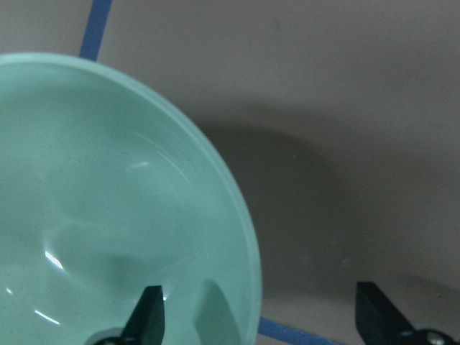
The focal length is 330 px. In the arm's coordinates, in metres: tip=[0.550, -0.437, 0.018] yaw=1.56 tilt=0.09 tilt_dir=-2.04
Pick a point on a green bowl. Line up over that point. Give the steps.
Green bowl: at (120, 201)
Where the gripper would land: (258, 283)
Error right in the image ~ -0.068 m
Error up in the image ~ 0.044 m
Image right, in the arm's axes = (cos(yaw), sin(yaw)) = (cos(1.56), sin(1.56)) = (0.011, 1.000)
Image up, in the arm's axes = (-sin(yaw), cos(yaw)) = (-1.000, 0.011)
Move = error right * image right + error up * image up = -0.068 * (0.011, 1.000) + 0.044 * (-1.000, 0.011) = (-0.045, -0.068) m
Target = tip + move = (0.550, -0.437) + (-0.045, -0.068) = (0.505, -0.505) m
Length of the move = sqrt((-0.045)**2 + (-0.068)**2) = 0.082 m
Already lined up (within 0.02 m)? 0.082 >= 0.02, so no
